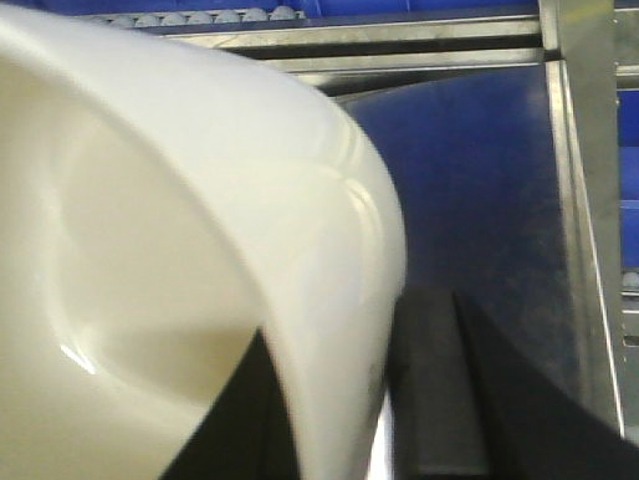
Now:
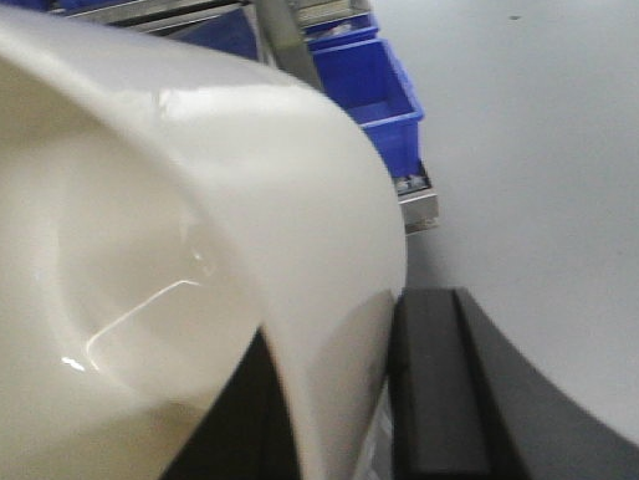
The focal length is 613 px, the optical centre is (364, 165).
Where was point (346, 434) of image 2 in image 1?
on the gripper
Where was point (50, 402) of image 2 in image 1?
[180, 353]
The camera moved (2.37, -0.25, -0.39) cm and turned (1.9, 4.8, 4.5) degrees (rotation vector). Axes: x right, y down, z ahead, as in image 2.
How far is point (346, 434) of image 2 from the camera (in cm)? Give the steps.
Match in image 1: it moves with the camera, so can't triangulate
Depth ≈ 9.1 cm
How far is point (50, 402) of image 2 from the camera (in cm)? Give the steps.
Match in image 1: (180, 353)
Lens distortion: small
Without the rotation = (180, 353) rotated by (-1.9, -4.8, -4.5) degrees = (137, 398)
Shift in x = 137 − 50 = 87 px
Pixels from centre = 137 − 364 = -227 px
Depth = (focal length × move right − pixels from centre × move ahead) / shift = (613 × 2.37 − (-227) × (-0.39)) / 87 = (1452.81 − 88.53) / 87 = 1364.28 / 87 = 15.7 cm
